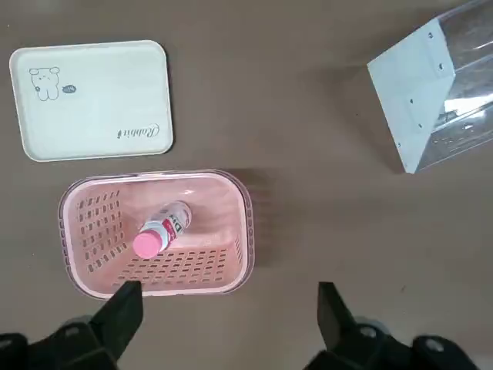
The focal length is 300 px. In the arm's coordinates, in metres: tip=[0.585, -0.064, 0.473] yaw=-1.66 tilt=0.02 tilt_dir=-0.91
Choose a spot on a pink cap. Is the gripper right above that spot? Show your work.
Pink cap: pixel (148, 242)
Spot straight below the gripper: (242, 200)
Error right in the image ≈ -0.137 m
Error up in the image ≈ -0.057 m
Image right, in the arm's axes = (cos(yaw), sin(yaw)) = (cos(-1.66), sin(-1.66)) = (-0.089, -0.996)
Image up, in the arm's axes = (-sin(yaw), cos(yaw)) = (0.996, -0.089)
Move = error right × image right + error up × image up = -0.137 × (-0.089, -0.996) + (-0.057) × (0.996, -0.089) = (-0.045, 0.142) m
New position = tip + move = (0.585, -0.064) + (-0.045, 0.142) = (0.540, 0.078) m
Length of the move = √((-0.045)² + 0.142²) = 0.149 m
Lined up (within 0.02 m)? 0.149 ≥ 0.02, so no
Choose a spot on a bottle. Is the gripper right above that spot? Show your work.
Bottle: pixel (166, 223)
Spot straight below the gripper: (242, 200)
Error right in the image ≈ -0.124 m
Error up in the image ≈ -0.042 m
Image right, in the arm's axes = (cos(yaw), sin(yaw)) = (cos(-1.66), sin(-1.66)) = (-0.089, -0.996)
Image up, in the arm's axes = (-sin(yaw), cos(yaw)) = (0.996, -0.089)
Move = error right × image right + error up × image up = -0.124 × (-0.089, -0.996) + (-0.042) × (0.996, -0.089) = (-0.031, 0.127) m
New position = tip + move = (0.585, -0.064) + (-0.031, 0.127) = (0.554, 0.063) m
Length of the move = √((-0.031)² + 0.127²) = 0.131 m
Lined up (within 0.02 m)? 0.131 ≥ 0.02, so no
